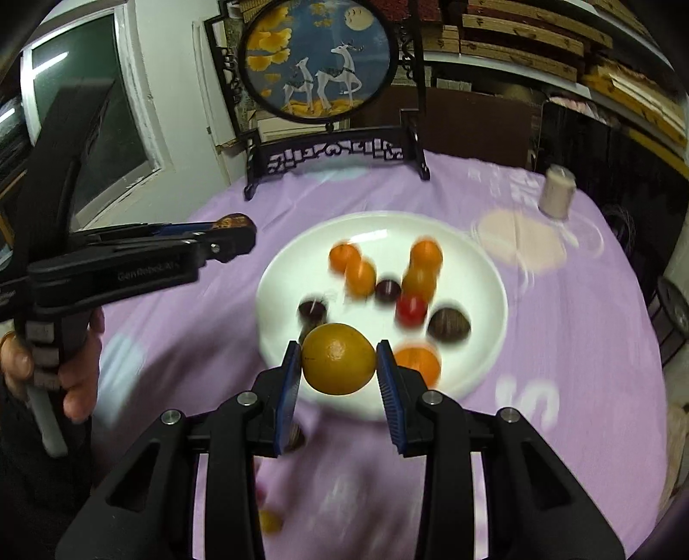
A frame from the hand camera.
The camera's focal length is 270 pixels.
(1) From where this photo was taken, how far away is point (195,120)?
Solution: 104.7 cm
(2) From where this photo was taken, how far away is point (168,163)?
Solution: 105.2 cm
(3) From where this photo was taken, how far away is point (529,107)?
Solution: 69.6 cm
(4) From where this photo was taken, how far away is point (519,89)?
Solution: 71.0 cm
